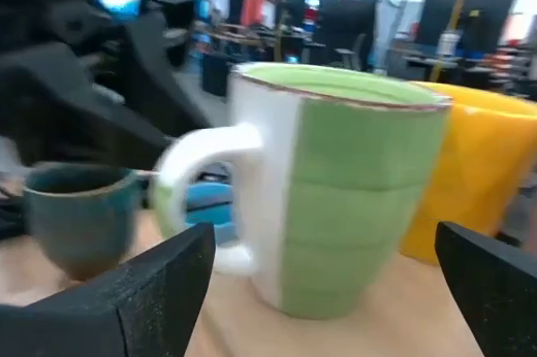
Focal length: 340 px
If the box drawn around the green mug located at [328, 144] is expanded until it covers the handle too, which vertical edge of the box stays where it was, the right or left one?

right

Does the dark mug located at [81, 196] sit sideways between the handle and the image's right edge?

no

Suppose you list the objects from nearest to farthest relative to the camera. Is the handle listed earlier than the dark mug located at [81, 196]?

yes

If x increases rightward in the image, is the image x of the dark mug located at [81, 196] minus the image x of the green mug located at [328, 144] negative or positive?

negative

